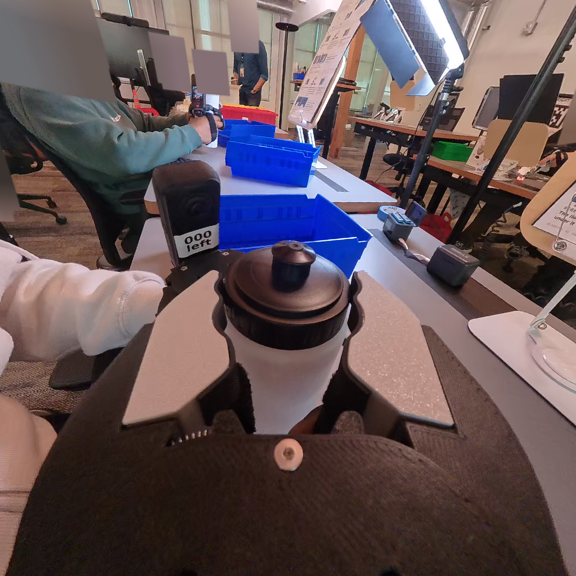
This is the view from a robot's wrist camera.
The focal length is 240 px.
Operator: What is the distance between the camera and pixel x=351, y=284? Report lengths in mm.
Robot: Around 123 mm.
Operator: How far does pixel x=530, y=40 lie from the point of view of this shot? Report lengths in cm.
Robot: It's about 347.5 cm away.
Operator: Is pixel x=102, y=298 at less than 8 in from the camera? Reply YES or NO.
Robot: NO
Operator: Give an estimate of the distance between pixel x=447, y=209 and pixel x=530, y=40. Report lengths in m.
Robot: ~3.229 m
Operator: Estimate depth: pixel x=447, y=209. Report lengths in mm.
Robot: That's 2752 mm.
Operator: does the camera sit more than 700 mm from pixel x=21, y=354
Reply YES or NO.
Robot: NO
